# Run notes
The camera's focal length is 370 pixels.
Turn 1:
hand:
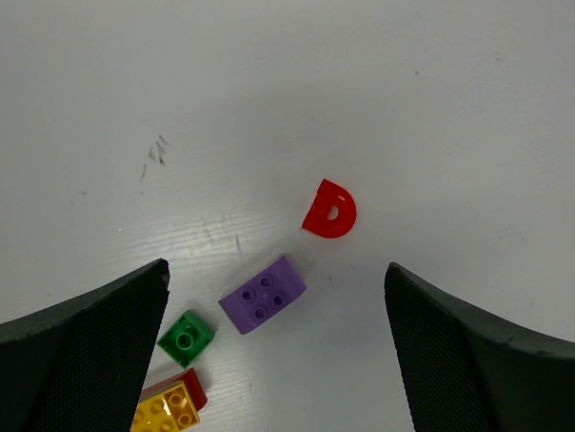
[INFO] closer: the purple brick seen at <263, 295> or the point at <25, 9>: purple brick seen at <263, 295>
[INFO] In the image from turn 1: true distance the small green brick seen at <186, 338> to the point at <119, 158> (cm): 16.2
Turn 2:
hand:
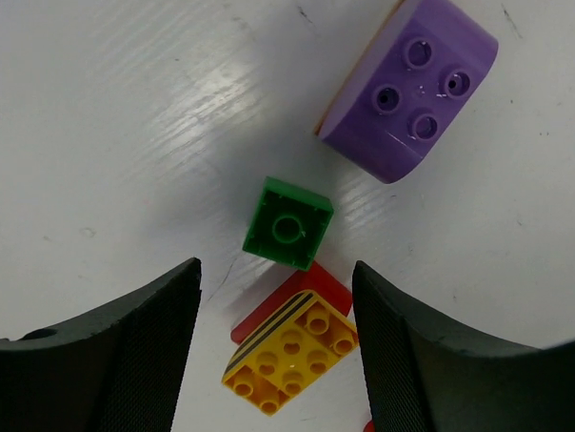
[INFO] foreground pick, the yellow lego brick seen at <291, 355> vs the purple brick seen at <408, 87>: purple brick
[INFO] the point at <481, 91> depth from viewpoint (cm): 16.6
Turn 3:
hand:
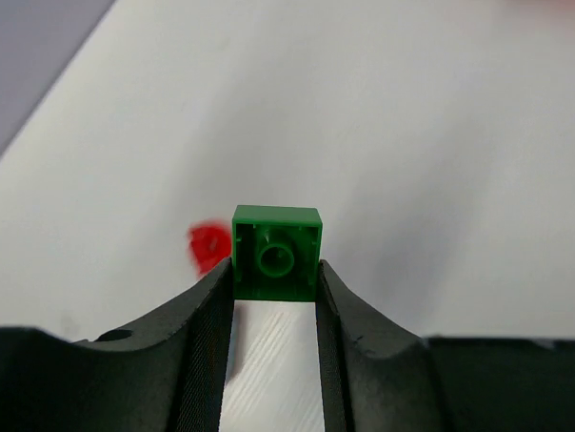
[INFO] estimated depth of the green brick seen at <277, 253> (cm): 13.7
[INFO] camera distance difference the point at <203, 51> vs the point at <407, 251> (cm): 6.6
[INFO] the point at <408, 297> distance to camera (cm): 32.7
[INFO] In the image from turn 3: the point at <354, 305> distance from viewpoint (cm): 9.8
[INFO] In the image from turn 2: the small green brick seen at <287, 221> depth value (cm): 16.7
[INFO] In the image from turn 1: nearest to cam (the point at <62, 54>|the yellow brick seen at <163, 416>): yellow brick seen at <163, 416>
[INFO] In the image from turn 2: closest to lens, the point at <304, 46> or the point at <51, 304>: point at <304, 46>
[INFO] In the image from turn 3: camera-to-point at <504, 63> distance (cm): 36.7
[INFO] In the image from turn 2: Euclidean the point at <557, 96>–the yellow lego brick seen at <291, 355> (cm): 16.7
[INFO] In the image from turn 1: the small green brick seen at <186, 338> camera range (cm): 29.7
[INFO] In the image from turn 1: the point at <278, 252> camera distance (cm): 32.3
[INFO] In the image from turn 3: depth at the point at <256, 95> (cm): 38.4
